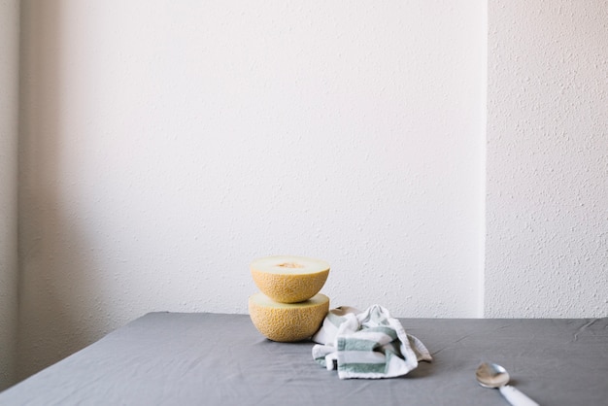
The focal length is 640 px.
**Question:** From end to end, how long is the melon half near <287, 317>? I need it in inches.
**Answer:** 5.6 in.

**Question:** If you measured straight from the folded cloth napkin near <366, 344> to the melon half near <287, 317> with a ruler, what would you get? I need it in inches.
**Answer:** 6.9 in.

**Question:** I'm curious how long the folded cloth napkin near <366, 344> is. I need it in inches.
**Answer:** 8.1 in.

